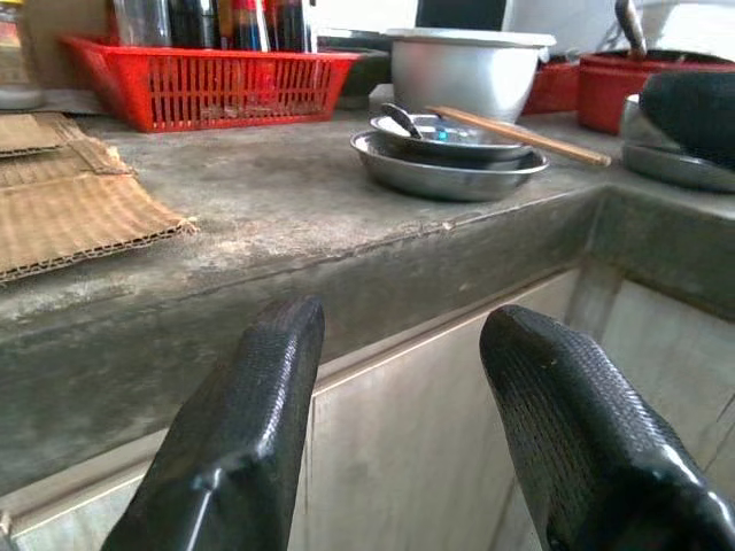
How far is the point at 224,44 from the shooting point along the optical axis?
55.4cm

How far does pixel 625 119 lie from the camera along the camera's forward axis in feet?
1.65

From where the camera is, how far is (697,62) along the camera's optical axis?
2.082 ft

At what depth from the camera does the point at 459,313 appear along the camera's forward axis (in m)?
0.38

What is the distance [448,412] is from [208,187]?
0.29 metres

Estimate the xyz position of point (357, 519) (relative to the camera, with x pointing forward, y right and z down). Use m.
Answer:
(0.415, -0.012, 0.220)

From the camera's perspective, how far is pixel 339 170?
42.3cm

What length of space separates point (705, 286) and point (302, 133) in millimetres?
442

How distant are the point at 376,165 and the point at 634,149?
303 millimetres

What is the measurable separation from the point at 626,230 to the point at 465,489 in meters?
0.34

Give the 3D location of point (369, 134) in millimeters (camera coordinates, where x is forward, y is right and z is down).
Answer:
(402, -2, -119)

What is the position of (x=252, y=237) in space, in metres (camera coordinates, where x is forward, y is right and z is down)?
(0.276, -0.071, -0.022)

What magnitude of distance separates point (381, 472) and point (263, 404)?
0.38m

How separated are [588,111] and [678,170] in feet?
1.13

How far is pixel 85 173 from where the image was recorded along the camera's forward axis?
335 millimetres

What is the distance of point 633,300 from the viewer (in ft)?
1.55

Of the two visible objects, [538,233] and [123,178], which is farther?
[538,233]

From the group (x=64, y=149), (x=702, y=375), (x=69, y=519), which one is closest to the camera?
(x=69, y=519)

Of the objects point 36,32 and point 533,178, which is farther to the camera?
point 36,32

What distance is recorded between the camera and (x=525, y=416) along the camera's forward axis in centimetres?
7.5

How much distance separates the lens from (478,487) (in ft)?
1.90

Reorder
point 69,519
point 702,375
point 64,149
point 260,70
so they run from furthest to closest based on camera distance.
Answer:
1. point 260,70
2. point 702,375
3. point 64,149
4. point 69,519

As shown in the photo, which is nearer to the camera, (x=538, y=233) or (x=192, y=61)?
(x=538, y=233)
